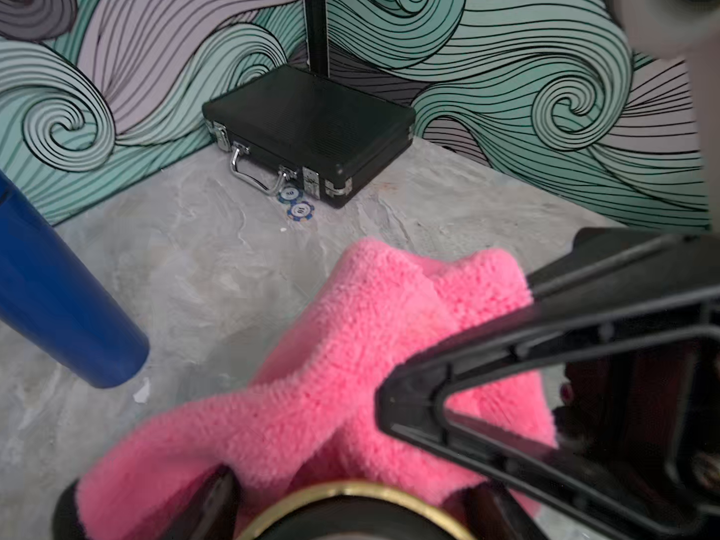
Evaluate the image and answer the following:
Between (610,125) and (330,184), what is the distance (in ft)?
1.35

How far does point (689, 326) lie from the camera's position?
64 mm

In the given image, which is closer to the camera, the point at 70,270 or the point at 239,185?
the point at 70,270

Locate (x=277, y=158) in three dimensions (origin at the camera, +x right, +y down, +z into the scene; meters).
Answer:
(-0.125, -0.156, 0.507)

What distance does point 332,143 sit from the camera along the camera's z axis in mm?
492

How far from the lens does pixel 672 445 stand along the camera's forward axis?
0.235ft

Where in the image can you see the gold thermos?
(349, 535)

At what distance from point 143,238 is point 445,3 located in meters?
0.57

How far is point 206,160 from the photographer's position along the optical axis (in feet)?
1.89

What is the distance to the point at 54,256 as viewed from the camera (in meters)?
0.24

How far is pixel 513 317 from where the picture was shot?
7.4cm

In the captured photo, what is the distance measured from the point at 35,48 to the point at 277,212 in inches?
13.59

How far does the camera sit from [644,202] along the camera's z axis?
1.709ft

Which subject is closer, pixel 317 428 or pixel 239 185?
pixel 317 428

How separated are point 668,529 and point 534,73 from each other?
1.951 ft

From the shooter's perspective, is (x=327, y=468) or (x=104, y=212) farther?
(x=104, y=212)

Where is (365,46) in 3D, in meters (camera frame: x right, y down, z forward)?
(0.010, -0.407, 0.669)

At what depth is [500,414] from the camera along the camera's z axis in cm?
7.8
